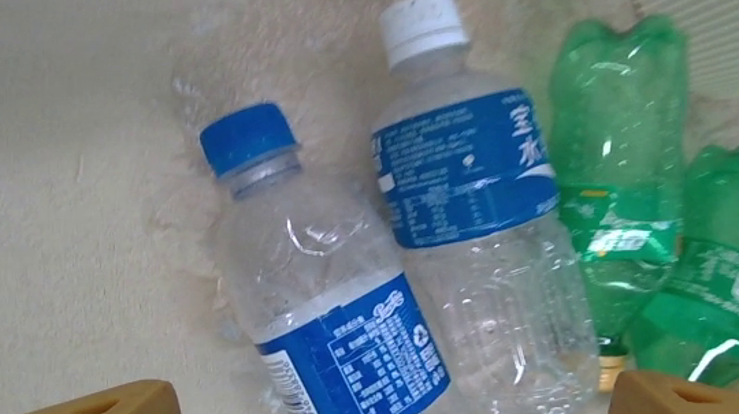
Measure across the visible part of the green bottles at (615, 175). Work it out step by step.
True size ≈ 15.2 cm
Endpoints: (610, 384), (620, 32)
Size in the image = √((620 − 610)² + (384 − 32)²) = 352 px
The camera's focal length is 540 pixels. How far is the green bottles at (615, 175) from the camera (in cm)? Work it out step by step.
Depth = focal length × true size / size in the image = 540 × 15.2 / 352 = 23.3 cm
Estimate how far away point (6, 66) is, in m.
0.180
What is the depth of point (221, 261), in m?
0.177
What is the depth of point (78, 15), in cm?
18.9
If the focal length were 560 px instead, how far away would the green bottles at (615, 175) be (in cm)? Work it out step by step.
Depth = focal length × true size / size in the image = 560 × 15.2 / 352 = 24.2 cm
